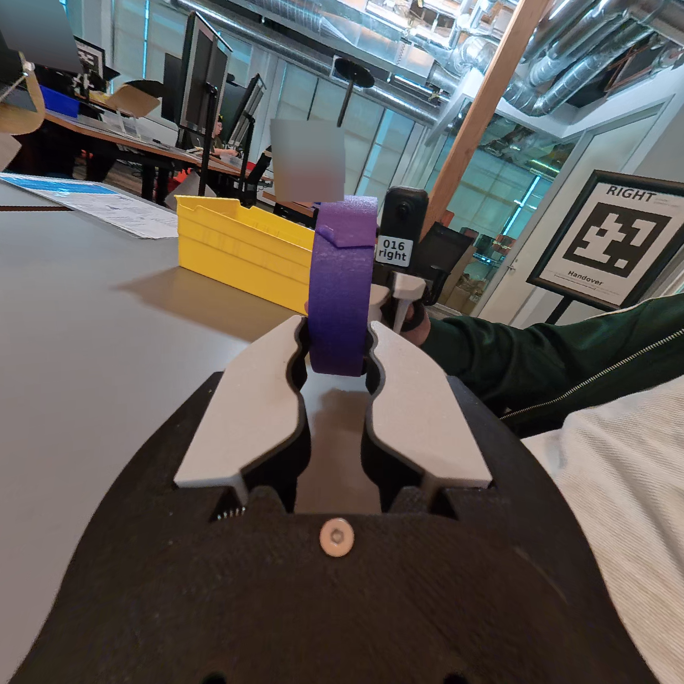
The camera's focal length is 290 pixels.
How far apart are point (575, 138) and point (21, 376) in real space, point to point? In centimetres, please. The distance separating point (575, 138) and point (21, 376) is roughly 479.4 centimetres.
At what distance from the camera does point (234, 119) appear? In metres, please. Point (234, 119) lies at roughly 1.329 metres from the camera.
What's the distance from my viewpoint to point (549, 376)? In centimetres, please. The range from the camera to point (549, 376) is 38.2 centimetres.
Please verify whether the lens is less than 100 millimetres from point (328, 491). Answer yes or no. No.
